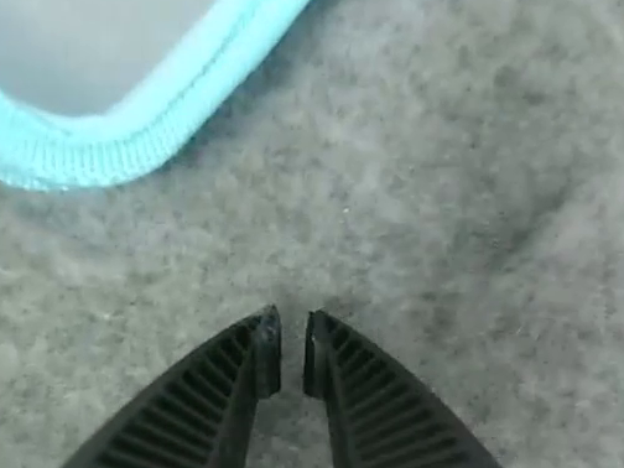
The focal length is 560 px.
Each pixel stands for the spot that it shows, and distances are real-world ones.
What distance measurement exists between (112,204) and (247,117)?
0.035 m

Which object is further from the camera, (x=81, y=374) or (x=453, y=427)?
(x=81, y=374)

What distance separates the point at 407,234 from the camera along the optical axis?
135 millimetres

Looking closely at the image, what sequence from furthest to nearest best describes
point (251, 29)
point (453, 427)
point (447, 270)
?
1. point (447, 270)
2. point (251, 29)
3. point (453, 427)

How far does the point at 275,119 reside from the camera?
0.420ft

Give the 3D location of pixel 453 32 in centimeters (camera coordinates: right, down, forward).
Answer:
(3.5, -5.0, 13.8)

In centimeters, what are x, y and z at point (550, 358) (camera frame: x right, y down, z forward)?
(6.2, 3.2, 14.4)

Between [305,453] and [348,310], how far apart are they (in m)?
0.035

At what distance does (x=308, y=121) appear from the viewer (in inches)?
5.11

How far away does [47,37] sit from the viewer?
0.117m

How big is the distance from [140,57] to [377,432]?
90 millimetres

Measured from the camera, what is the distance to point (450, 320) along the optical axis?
137mm

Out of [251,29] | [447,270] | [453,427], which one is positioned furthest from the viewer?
[447,270]

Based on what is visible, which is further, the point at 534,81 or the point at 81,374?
the point at 534,81

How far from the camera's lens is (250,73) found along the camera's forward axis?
5.02 inches

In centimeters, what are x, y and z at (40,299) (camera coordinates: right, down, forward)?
(-5.6, 1.3, 11.7)

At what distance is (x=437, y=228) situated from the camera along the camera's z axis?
0.136 m

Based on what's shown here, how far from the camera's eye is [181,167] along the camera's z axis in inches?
4.85

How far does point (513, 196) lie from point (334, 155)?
4.8cm

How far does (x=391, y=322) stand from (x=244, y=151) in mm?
53

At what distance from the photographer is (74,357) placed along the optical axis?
0.118 m
